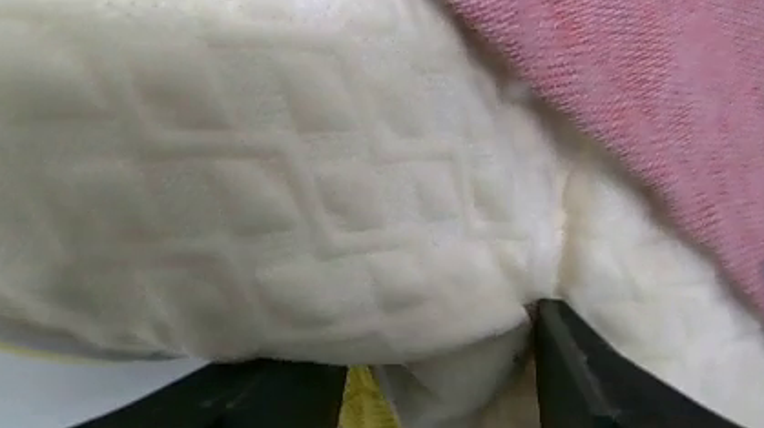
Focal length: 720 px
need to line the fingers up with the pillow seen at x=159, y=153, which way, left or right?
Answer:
left
